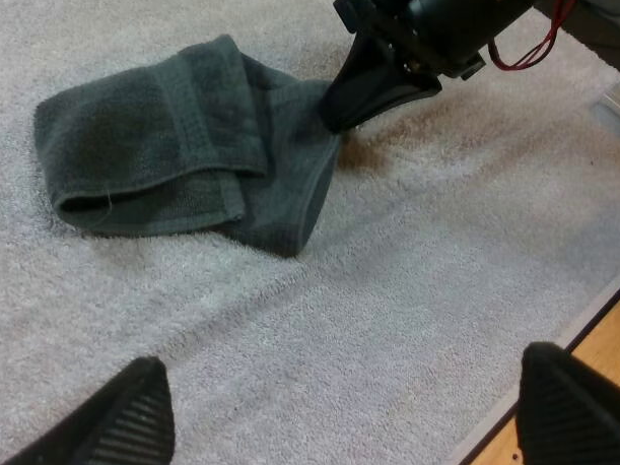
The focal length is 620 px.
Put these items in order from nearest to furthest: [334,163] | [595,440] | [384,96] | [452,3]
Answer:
[595,440] → [452,3] → [384,96] → [334,163]

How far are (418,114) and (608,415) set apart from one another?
17.70 inches

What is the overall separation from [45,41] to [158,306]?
236mm

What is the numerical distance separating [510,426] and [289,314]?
0.14m

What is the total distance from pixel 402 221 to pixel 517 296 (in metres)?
0.09

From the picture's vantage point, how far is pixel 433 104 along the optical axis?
51.7 centimetres

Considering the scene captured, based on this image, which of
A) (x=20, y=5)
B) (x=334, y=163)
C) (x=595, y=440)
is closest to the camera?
(x=595, y=440)

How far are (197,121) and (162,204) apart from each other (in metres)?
0.06

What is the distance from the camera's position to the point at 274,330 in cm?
36.0

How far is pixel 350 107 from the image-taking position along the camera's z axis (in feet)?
1.29

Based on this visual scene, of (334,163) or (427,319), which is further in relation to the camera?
(334,163)

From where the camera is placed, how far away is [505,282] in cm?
42.0

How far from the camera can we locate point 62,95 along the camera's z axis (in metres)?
0.40

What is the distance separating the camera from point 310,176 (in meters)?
0.42

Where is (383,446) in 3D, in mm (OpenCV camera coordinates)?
(40, 116, 333)

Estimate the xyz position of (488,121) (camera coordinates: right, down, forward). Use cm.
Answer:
(15.0, -9.3, 52.1)

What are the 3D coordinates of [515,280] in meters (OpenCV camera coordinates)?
(0.141, 0.033, 0.424)

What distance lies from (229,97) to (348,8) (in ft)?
0.39

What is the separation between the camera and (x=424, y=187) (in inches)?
18.00

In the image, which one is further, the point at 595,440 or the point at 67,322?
the point at 67,322

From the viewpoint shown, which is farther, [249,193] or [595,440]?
[249,193]

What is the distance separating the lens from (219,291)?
367 millimetres

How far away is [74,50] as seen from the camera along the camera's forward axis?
1.512ft
